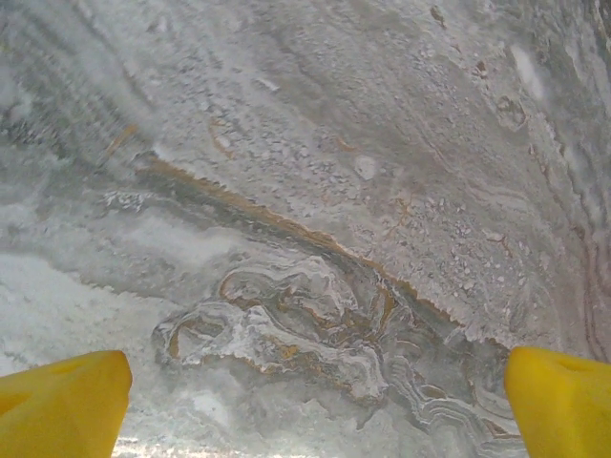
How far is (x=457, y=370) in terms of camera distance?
0.19m

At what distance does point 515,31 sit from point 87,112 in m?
0.21

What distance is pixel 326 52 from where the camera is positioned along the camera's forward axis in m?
0.15

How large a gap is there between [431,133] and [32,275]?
0.554 feet

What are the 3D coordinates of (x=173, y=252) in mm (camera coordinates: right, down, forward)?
(-50, 8, 136)

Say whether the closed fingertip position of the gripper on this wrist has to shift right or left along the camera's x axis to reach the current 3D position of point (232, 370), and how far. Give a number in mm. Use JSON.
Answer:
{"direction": "left", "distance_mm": 32}

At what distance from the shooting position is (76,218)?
12.4cm

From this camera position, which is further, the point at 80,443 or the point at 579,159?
the point at 579,159

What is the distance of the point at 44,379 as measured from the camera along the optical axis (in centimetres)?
7.4

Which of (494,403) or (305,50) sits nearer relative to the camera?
(305,50)

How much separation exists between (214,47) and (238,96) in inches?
0.77

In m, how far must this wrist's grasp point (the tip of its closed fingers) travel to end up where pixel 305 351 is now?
0.07

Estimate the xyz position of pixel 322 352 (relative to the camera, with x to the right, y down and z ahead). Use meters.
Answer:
(0.005, 0.052, 0.160)

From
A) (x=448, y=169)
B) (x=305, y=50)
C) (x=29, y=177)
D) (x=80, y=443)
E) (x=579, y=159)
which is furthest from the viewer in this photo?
(x=579, y=159)

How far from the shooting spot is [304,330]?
156mm

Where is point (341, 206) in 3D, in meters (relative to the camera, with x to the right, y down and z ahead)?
(0.013, -0.010, 0.160)

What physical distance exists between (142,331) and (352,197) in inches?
3.83

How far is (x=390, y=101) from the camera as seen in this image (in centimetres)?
16.8

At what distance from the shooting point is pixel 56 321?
0.402ft

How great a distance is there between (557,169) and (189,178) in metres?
0.20

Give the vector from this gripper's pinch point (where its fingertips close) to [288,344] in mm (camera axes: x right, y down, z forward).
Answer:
(-10, 12, 61)

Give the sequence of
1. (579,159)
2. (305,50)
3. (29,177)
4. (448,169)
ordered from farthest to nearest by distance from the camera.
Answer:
(579,159), (448,169), (305,50), (29,177)

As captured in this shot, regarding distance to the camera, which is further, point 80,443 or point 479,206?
point 479,206

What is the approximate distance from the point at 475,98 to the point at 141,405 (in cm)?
20.0

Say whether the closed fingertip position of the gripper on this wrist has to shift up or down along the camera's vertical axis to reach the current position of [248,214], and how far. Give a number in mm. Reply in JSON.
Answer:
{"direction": "up", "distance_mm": 41}

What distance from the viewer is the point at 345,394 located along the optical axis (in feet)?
0.54

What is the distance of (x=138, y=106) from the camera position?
130 mm
